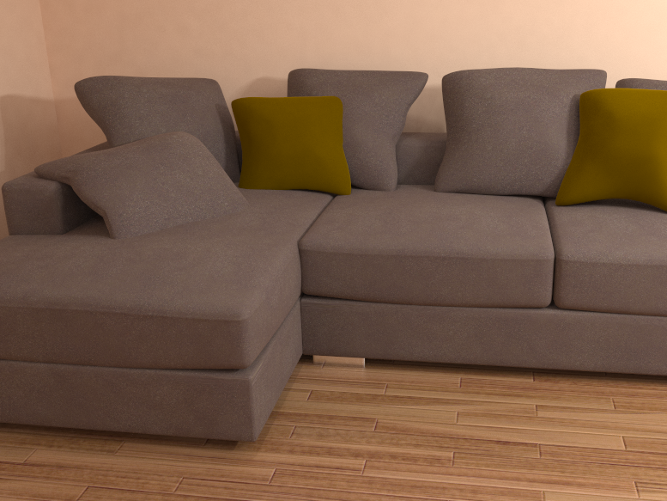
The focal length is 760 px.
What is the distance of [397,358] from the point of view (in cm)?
309

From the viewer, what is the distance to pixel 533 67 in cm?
398

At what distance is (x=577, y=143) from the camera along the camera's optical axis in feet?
11.1

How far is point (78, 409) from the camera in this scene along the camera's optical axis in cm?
268

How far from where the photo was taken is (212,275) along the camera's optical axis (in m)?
2.65

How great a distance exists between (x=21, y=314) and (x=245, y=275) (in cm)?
75

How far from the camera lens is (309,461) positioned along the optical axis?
101 inches

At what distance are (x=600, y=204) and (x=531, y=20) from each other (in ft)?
3.83

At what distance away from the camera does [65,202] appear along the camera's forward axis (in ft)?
10.6

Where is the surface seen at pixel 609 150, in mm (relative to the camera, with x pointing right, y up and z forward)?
(1168, 422, 3174)

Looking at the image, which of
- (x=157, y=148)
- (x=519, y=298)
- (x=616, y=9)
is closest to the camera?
(x=519, y=298)

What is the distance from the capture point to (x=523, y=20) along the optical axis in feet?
12.8

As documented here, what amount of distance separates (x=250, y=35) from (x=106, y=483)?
8.60 ft

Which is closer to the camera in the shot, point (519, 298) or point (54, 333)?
point (54, 333)

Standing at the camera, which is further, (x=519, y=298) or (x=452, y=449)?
(x=519, y=298)

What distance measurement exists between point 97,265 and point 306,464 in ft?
3.33

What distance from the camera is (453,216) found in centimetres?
315

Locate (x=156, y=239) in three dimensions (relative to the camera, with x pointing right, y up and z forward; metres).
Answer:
(-0.68, 0.04, 2.95)

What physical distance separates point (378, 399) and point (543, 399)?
0.63 m

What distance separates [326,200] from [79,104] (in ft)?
6.19

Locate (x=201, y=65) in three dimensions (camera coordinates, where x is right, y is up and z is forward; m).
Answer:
(-0.75, 1.05, 4.35)

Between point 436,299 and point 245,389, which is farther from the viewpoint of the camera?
point 436,299

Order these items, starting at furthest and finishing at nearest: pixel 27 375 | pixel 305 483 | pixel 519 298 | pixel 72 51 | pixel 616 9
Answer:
pixel 72 51
pixel 616 9
pixel 519 298
pixel 27 375
pixel 305 483
